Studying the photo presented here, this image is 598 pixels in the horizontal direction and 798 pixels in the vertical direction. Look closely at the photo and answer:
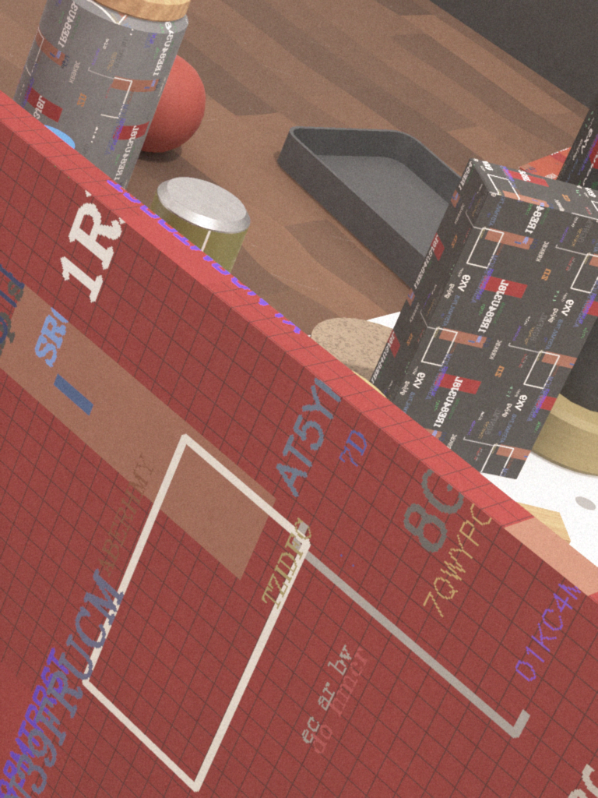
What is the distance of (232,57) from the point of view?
1823 mm

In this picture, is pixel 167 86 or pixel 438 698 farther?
pixel 167 86

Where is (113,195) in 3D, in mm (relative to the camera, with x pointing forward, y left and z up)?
(933, 74, 81)

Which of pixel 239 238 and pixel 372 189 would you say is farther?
pixel 372 189

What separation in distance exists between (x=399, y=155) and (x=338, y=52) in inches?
7.91

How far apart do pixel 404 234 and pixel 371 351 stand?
0.196m

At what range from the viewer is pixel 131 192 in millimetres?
1549

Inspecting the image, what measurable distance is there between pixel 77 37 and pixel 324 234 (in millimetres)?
253

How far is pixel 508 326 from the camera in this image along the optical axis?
133.9 centimetres

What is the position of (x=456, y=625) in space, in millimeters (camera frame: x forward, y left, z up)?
(842, -57, -81)

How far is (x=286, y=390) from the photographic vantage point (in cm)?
87.6

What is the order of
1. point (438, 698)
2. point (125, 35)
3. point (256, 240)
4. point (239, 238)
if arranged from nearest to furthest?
point (438, 698) → point (239, 238) → point (125, 35) → point (256, 240)

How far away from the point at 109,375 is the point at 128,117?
0.558 metres

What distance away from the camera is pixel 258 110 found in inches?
68.94

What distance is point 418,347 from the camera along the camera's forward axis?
1334mm

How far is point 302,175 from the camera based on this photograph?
5.428ft

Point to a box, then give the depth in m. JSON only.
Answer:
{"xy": [496, 315], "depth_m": 1.332}

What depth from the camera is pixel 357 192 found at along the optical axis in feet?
5.499
